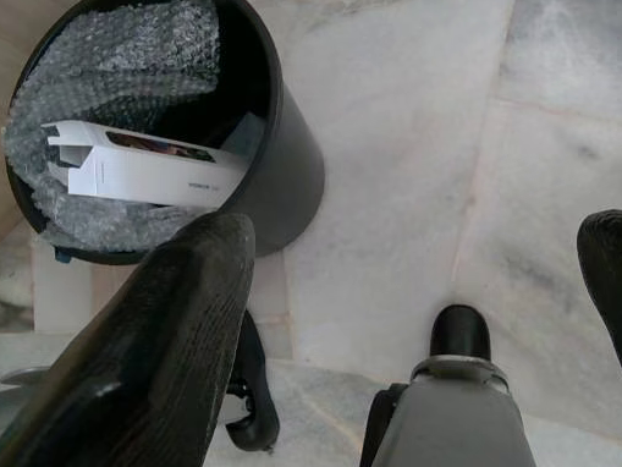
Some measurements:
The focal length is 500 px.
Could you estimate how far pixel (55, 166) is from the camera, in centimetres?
The depth is 49.1 centimetres.
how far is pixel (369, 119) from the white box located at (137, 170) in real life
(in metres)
Somewhere around 0.331 metres.
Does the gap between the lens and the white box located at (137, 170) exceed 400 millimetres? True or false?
true
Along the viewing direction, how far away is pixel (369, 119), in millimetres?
Roughly 701 millimetres from the viewpoint.
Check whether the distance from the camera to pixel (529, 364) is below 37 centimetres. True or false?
false
